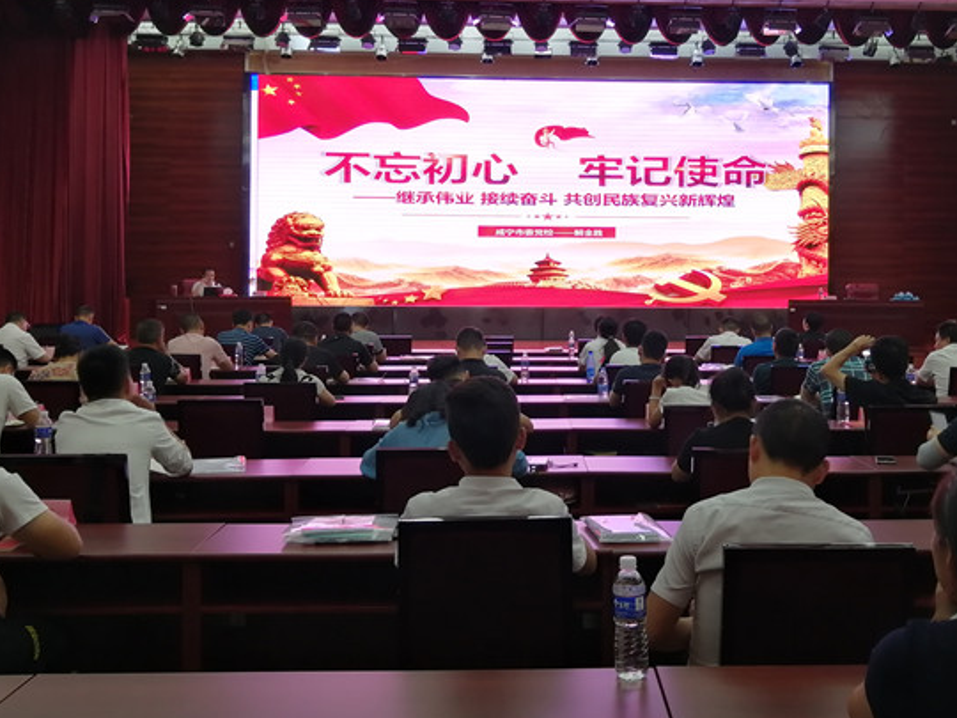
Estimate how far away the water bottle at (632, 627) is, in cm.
214.4
